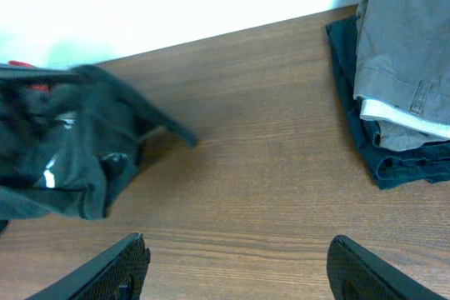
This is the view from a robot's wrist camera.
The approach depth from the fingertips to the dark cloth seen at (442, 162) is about 21.1 centimetres.
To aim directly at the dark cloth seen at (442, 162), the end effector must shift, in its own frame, down.
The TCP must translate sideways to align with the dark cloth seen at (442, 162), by 24.0 centimetres to the right.
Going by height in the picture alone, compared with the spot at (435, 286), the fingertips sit higher.
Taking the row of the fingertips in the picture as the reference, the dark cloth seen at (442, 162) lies above it.
